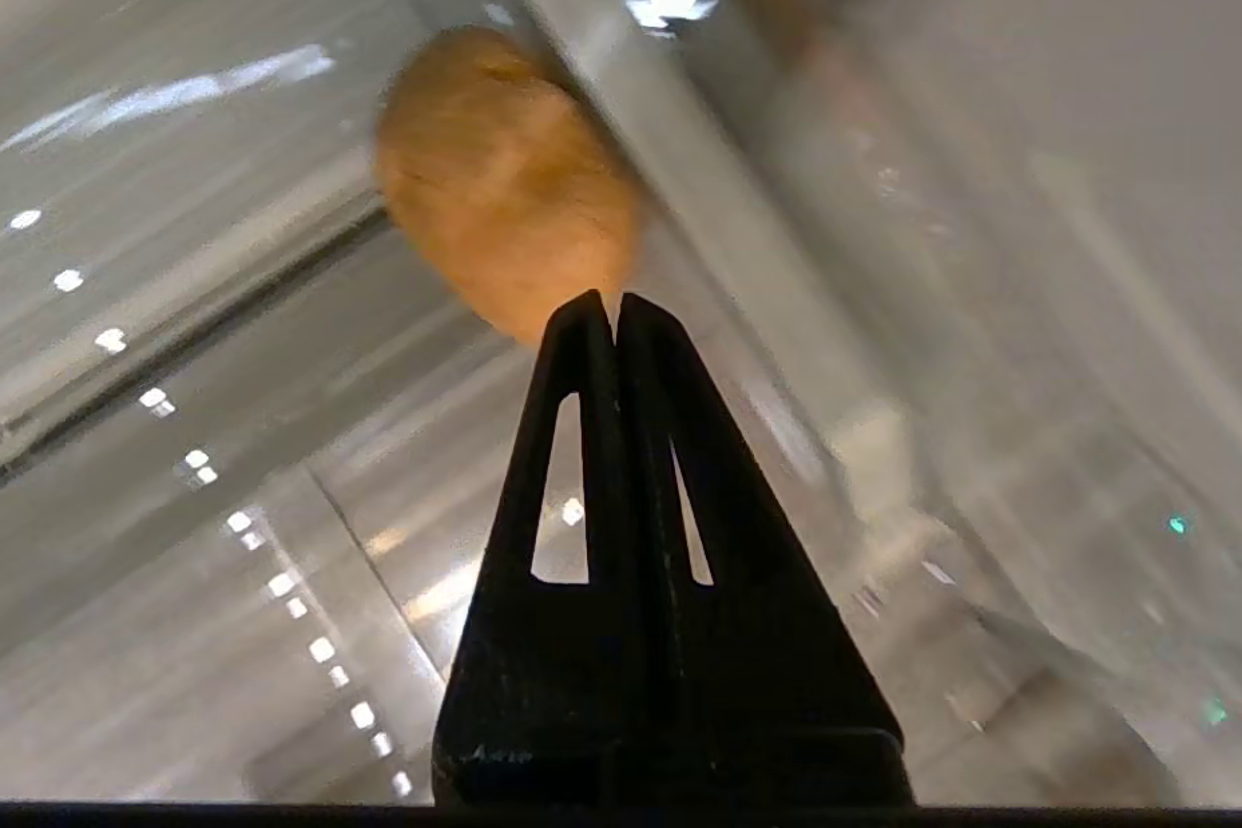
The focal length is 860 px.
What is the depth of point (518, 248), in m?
0.204
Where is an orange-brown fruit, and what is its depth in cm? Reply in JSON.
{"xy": [510, 190], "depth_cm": 20.2}
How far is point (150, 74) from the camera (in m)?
0.271
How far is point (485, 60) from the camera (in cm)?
20.8
